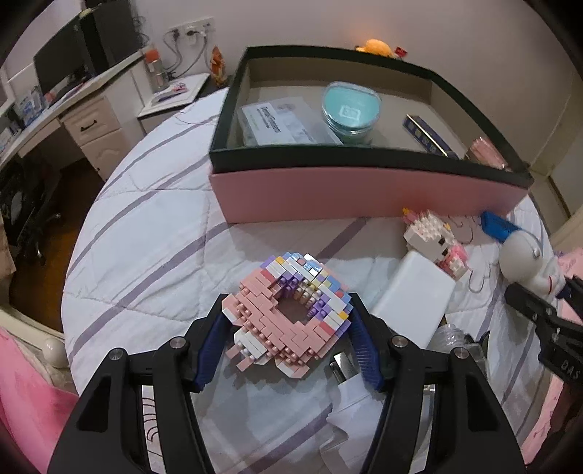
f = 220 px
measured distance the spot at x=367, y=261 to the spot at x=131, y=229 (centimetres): 16.8
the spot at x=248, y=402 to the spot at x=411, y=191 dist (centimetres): 15.3
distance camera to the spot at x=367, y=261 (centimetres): 13.1
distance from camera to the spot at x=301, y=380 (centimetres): 9.8
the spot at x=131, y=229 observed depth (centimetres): 14.0
